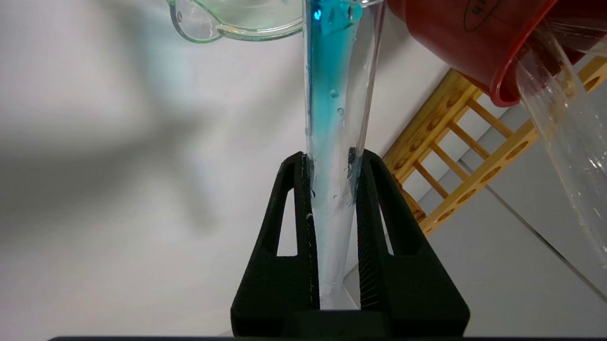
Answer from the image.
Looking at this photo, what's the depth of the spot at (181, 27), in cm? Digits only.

9.9

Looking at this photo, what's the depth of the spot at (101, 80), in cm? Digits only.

13.5

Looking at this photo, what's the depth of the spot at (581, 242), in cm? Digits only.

38.6

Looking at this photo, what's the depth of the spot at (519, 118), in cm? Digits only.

42.7

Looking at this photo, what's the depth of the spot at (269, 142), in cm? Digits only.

23.0

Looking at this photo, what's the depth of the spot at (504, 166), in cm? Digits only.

27.3

